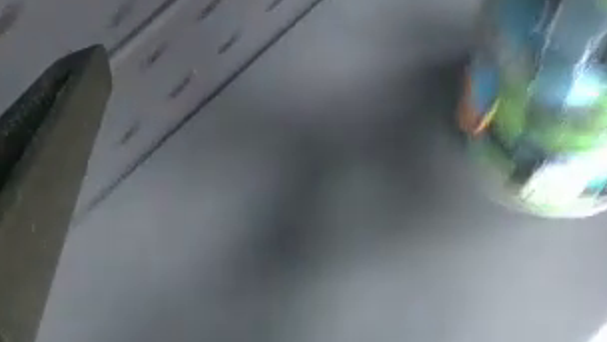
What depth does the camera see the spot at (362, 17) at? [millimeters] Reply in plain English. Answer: The distance from the camera to the spot at (362, 17) is 259mm.
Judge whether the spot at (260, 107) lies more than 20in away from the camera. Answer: no
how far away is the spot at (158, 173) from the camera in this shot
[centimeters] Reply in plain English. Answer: The distance from the camera to the spot at (158, 173) is 25.3cm.
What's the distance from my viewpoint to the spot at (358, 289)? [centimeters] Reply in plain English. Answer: In this image, the depth of the spot at (358, 289) is roughly 22.5cm.
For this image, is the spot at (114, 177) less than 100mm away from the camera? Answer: no
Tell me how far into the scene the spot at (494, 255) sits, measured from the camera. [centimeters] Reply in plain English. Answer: Relative to the camera, the spot at (494, 255) sits at a depth of 22.1cm.
